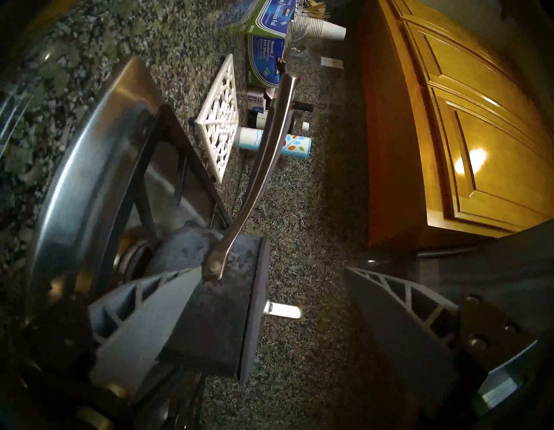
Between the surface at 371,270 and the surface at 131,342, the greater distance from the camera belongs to the surface at 371,270.
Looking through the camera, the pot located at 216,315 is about 0.155 m away.
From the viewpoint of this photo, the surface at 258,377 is 0.543 m away.
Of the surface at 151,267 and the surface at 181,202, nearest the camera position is the surface at 151,267.
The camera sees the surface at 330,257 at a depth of 0.659 m.
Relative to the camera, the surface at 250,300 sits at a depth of 0.159 m.
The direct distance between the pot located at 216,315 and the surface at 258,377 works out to 0.547 m.
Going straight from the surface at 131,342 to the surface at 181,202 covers 0.201 m.
